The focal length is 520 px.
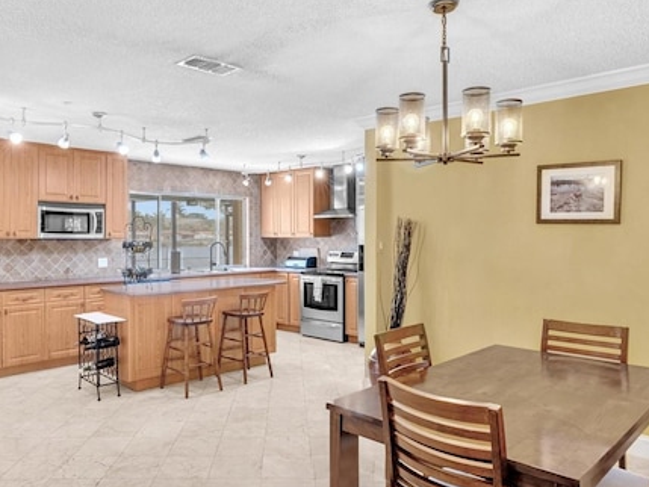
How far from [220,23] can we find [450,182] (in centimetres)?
238

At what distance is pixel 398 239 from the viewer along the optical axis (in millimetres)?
4606

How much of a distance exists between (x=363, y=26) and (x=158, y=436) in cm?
292

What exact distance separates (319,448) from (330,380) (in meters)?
1.63

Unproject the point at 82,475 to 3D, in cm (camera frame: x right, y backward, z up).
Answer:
(-142, -293, -136)

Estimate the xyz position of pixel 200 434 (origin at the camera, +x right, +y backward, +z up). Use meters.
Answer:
(-0.88, -3.60, -1.35)

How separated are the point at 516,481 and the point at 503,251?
264cm

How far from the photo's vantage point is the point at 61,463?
3.08 meters

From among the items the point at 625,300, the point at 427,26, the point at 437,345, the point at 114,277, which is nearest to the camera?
the point at 427,26

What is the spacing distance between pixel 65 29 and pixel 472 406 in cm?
256

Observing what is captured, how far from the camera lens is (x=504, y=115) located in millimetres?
2364

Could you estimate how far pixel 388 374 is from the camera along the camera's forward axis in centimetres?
257

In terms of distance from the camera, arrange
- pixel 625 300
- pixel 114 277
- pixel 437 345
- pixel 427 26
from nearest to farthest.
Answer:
pixel 427 26 < pixel 625 300 < pixel 437 345 < pixel 114 277

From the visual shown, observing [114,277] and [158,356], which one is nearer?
[158,356]

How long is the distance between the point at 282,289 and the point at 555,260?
14.5 ft

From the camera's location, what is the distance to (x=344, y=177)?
7.27m

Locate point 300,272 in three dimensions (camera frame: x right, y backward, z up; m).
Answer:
(-0.35, -7.33, -0.42)

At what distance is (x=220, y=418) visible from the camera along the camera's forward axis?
3940 millimetres

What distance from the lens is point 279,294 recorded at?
7547 millimetres

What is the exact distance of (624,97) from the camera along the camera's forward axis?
140 inches

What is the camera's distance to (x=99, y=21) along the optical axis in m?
2.52

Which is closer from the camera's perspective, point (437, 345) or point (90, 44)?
point (90, 44)

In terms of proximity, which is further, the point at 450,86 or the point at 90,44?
the point at 450,86
